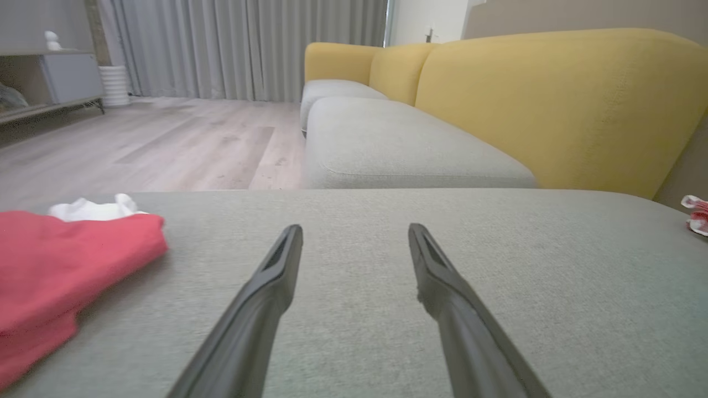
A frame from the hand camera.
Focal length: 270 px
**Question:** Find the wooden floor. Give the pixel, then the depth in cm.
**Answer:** (139, 144), 159.8 cm

